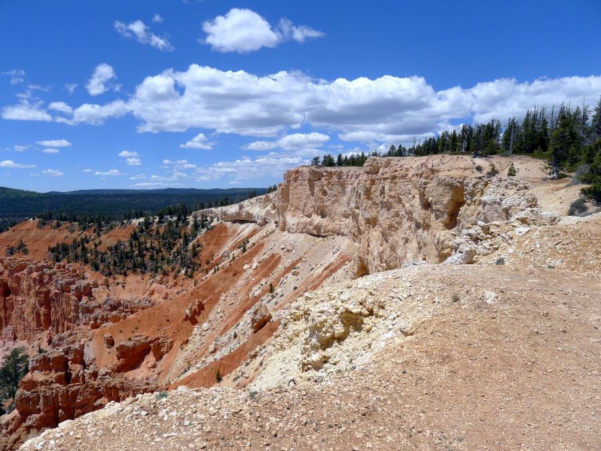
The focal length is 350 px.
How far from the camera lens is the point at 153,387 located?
89.0 ft

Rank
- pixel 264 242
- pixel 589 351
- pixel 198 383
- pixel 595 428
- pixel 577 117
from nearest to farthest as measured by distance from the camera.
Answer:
1. pixel 595 428
2. pixel 589 351
3. pixel 198 383
4. pixel 264 242
5. pixel 577 117

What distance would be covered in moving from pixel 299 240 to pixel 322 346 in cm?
3251

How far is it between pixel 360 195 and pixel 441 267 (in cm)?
1959

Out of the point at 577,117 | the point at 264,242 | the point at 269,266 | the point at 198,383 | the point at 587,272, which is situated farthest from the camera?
the point at 577,117

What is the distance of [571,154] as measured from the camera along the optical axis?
28.7 m

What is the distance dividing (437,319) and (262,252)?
127 feet

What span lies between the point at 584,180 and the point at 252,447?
21.3m

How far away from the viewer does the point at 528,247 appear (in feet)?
39.1

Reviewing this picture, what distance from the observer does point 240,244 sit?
54375mm

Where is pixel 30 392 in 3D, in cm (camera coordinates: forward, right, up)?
(2673, -2056, -1271)

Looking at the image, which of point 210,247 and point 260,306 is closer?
point 260,306

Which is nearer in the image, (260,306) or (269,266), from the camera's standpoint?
(260,306)

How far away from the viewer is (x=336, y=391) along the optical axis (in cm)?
637

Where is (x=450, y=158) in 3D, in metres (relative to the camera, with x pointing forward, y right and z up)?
(24.64, 10.52, 4.68)

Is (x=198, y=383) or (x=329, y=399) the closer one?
(x=329, y=399)

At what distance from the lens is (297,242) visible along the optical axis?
1673 inches

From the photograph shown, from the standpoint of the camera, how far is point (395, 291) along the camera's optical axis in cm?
996

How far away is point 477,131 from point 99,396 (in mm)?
57507

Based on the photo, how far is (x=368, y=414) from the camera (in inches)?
229

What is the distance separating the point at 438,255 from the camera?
17.1m

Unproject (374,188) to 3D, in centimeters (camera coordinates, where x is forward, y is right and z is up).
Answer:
(2719, 576, 284)

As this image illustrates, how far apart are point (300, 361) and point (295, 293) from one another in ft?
63.5
